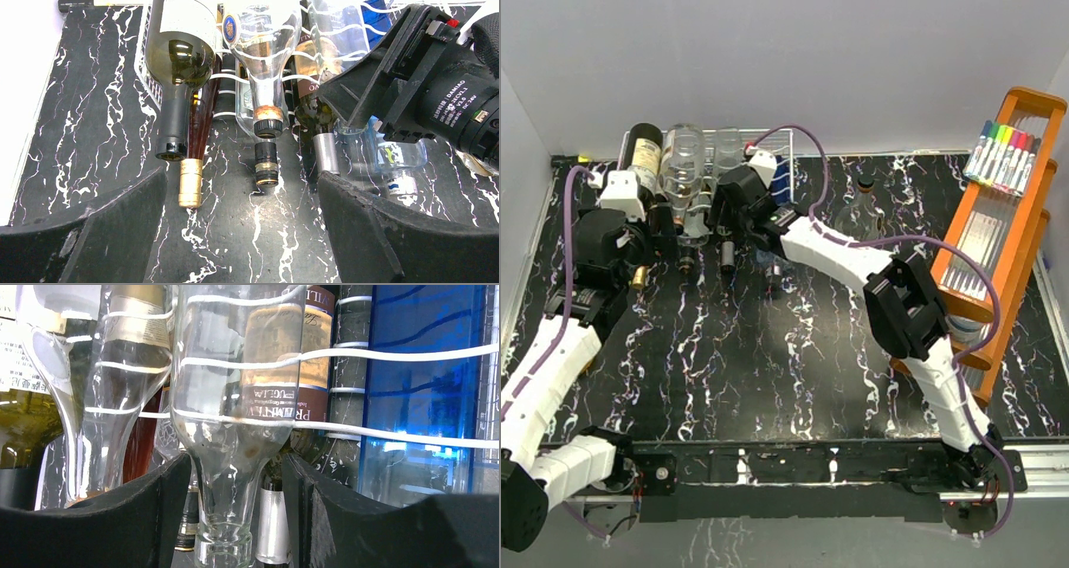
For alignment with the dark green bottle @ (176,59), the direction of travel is left.
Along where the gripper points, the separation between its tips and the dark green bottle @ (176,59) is fifteen centimetres.
